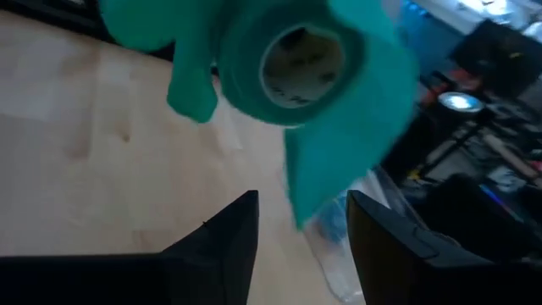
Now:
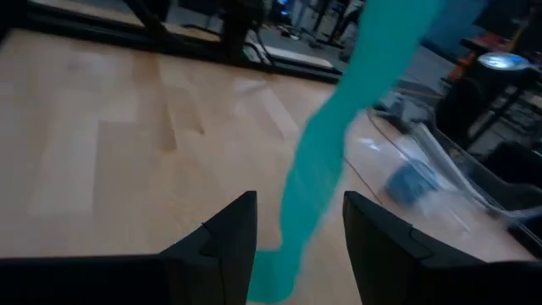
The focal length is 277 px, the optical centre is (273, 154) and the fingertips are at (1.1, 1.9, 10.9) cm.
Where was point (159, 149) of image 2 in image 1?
[65, 155]
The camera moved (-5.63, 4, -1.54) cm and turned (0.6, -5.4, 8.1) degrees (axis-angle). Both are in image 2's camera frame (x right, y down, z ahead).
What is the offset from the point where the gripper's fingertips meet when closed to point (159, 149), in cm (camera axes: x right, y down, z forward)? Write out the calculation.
In image 1: (65, 155)
Lens distortion: small
Without the rotation = (65, 155) rotated by (-0.6, 5.4, -8.1) degrees = (105, 183)
Parallax in x = 105 - 159 = -54 px
Pixels from centre = 105 - 273 = -168 px
Depth = (focal length * move right - pixels from centre * move ahead) / parallax = (277 * (-5.63) - (-168) * (-1.54)) / (-54) = (-1559.51 - 258.72) / (-54) = -1818.23 / (-54) = 33.7 cm
Right of the camera = (x - centre x) * depth / focal length = (159 - 273) * 33.7 / 277 = -13.9 cm
Down from the camera = (y - centre y) * depth / focal length = (149 - 154) * 33.7 / 277 = -0.6 cm
From the fingertips = (right, down, depth) - fingertips = (-13.9, -0.6, 33.7) - (1.1, 1.9, 10.9) = (-15.0, -2.5, 22.8) cm
Is that point where the fingertips would close? no
